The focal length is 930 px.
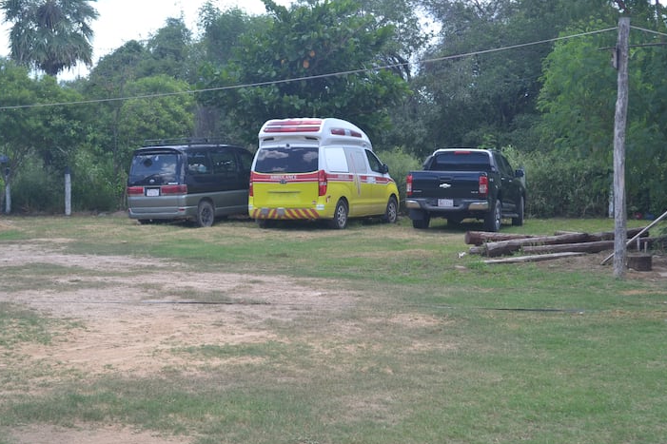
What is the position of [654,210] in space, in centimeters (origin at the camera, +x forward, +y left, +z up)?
(2052, -703, 25)

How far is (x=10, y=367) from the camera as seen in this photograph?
289 inches

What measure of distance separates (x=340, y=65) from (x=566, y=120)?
1035 cm

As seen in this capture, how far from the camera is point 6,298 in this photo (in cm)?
1106

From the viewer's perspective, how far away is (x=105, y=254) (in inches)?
666

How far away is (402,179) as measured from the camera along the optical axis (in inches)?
1129

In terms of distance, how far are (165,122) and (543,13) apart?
57.7 ft

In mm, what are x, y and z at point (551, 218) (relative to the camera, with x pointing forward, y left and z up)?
(27091, -6311, 110)

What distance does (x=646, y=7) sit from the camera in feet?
54.3

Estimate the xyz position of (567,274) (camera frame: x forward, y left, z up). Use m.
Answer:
(14.29, -3.58, -0.80)

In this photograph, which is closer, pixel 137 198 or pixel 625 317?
pixel 625 317

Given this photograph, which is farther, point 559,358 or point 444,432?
point 559,358

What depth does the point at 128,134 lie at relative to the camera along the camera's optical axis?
98.7ft

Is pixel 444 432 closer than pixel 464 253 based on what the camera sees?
Yes

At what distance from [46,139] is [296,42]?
27.4 ft

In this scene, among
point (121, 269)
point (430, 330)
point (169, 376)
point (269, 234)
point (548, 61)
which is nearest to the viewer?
point (169, 376)

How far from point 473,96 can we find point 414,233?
1958cm

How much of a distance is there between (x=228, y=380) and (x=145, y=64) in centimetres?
4805

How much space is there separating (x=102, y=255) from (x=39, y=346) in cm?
878

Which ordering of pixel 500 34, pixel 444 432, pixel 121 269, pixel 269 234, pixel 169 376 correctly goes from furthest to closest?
1. pixel 500 34
2. pixel 269 234
3. pixel 121 269
4. pixel 169 376
5. pixel 444 432

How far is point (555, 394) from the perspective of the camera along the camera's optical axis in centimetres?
678

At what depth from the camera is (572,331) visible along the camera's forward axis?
940 cm

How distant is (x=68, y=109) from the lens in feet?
95.0
